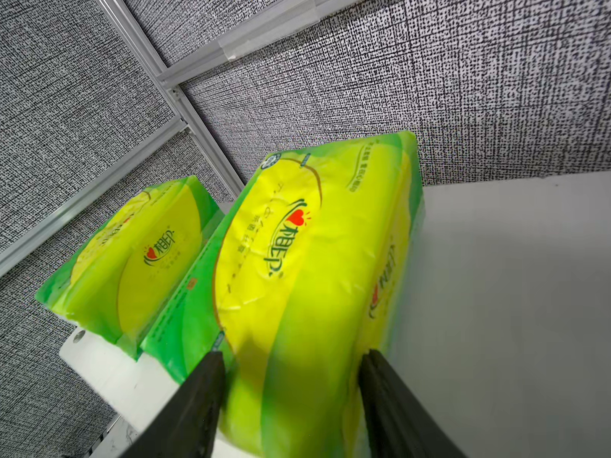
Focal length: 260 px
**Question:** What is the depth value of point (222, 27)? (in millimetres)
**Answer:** approx. 421 mm

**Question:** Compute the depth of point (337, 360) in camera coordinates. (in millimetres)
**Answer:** approx. 79 mm

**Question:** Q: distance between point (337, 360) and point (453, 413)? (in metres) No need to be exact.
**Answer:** approx. 0.07 m

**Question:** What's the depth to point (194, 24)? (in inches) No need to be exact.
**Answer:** approx. 18 in

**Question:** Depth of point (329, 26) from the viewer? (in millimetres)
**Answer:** approx. 320 mm

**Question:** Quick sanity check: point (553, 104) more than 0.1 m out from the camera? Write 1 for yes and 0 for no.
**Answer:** 1

